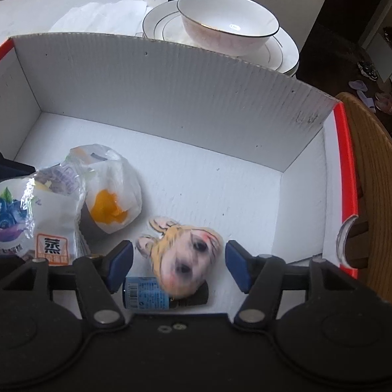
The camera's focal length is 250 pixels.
Do you know how wide the blurred doll-face toy near (182, 256) is?
I'd estimate 4.9 cm.

In terms of depth, which comes first from the camera: the blurred doll-face toy near (182, 256) or the box near (172, 94)?
The blurred doll-face toy is closer to the camera.

